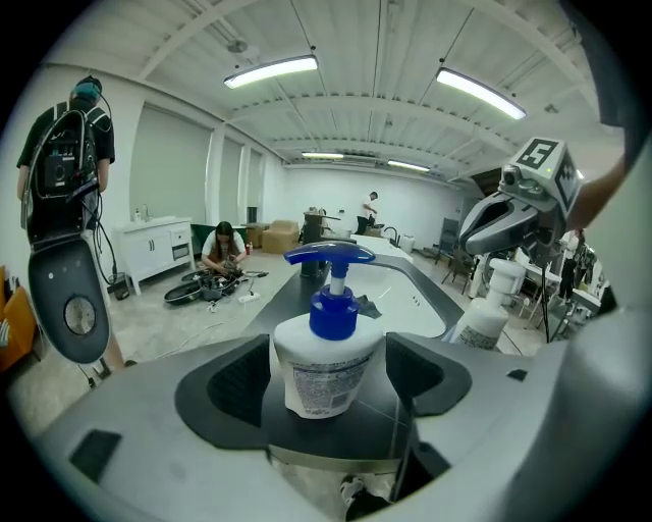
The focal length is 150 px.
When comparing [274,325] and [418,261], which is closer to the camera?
[274,325]

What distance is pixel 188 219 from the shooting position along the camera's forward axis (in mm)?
1768

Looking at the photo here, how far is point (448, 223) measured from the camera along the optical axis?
4.087m

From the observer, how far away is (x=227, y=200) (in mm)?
3071

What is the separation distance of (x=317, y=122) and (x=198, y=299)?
3.747 m

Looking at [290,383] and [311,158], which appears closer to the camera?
[290,383]

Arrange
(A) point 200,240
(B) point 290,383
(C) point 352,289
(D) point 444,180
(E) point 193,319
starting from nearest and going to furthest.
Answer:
(B) point 290,383, (C) point 352,289, (E) point 193,319, (A) point 200,240, (D) point 444,180

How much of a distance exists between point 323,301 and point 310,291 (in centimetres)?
29.8

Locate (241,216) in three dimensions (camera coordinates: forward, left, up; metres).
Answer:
(3.601, 2.261, 1.115)

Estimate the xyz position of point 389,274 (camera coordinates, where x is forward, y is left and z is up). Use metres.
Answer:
(0.625, -0.255, -0.064)

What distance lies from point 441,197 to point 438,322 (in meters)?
5.567

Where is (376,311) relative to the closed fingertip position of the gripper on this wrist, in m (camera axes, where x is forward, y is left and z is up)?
(0.414, -0.160, -0.133)

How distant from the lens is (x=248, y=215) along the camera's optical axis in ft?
12.656

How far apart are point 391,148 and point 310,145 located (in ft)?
6.812

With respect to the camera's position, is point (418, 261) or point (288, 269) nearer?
point (288, 269)

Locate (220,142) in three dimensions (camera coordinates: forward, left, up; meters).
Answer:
(2.293, 2.220, 2.401)

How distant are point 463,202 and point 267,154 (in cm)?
626.5

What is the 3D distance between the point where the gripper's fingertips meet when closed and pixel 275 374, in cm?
12.6

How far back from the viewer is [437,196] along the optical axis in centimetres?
416.9

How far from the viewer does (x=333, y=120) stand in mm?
2495

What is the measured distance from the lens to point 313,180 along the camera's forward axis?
4.656 metres

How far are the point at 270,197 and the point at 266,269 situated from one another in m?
2.979

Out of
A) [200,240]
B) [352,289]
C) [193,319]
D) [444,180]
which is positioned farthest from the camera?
[444,180]

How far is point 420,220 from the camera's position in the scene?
4.483 meters

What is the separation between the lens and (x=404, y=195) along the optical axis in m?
4.353

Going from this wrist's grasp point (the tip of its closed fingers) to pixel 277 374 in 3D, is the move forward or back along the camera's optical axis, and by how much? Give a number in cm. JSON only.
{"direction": "forward", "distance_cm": 5.0}

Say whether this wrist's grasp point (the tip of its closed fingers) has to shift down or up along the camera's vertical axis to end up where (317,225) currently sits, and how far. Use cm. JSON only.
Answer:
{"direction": "up", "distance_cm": 14.5}
